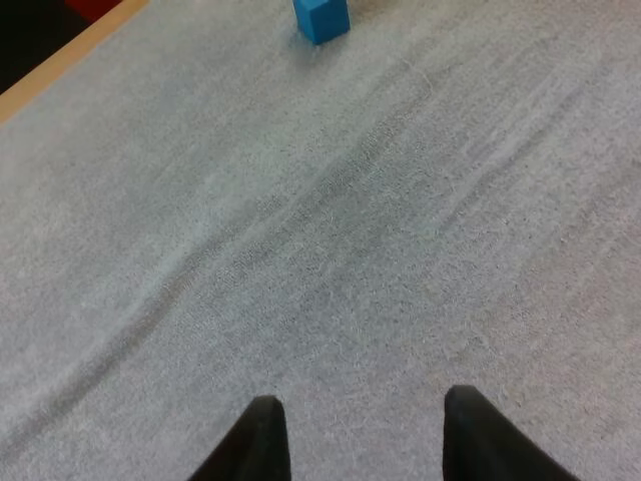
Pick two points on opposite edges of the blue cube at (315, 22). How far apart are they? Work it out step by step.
True size ≈ 4.9 cm
Opposite edges: (297, 22), (349, 22)
Size in the image = 349 − 297 = 52 px
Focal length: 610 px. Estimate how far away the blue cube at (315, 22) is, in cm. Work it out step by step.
Distance from the camera = focal length × true size ÷ size in the image = 610 × 4.9 ÷ 52 = 57.5 cm
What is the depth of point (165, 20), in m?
0.647
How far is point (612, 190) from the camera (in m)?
0.456
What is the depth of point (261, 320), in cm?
44.8
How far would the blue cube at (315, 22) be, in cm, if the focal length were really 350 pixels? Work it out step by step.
Distance from the camera = focal length × true size ÷ size in the image = 350 × 4.9 ÷ 52 = 33.0 cm
